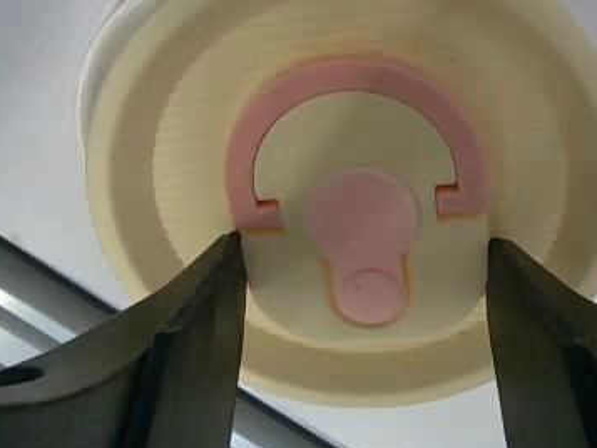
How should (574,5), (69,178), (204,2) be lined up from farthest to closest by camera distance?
(69,178)
(574,5)
(204,2)

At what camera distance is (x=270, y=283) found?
15.3 cm

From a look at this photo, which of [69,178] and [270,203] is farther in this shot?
[69,178]

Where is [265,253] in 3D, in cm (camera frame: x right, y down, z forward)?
(-0.7, 0.6, 14.9)

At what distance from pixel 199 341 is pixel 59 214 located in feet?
0.697

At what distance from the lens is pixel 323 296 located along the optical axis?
15.2 centimetres

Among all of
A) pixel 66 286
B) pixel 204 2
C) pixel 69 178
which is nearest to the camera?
pixel 204 2

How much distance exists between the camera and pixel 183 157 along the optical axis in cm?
14.7

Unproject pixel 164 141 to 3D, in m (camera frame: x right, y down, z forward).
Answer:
(-0.029, -0.018, 0.146)

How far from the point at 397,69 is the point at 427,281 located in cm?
4.9

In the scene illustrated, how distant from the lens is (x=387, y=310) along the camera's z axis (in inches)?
5.89

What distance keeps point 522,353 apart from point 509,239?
0.040 meters

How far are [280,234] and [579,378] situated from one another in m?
0.079

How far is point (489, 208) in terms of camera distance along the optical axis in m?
0.141

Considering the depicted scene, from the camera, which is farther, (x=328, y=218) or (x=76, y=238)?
(x=76, y=238)

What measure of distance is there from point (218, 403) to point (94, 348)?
0.108 ft

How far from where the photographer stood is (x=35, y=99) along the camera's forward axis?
0.276 metres

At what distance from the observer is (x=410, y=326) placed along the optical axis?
15.3 cm

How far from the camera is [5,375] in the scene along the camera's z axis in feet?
0.270

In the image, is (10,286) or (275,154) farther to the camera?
(10,286)

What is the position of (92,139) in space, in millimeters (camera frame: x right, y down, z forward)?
(-43, -18, 143)

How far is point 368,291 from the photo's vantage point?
0.148m

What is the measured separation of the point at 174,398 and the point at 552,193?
0.292 ft
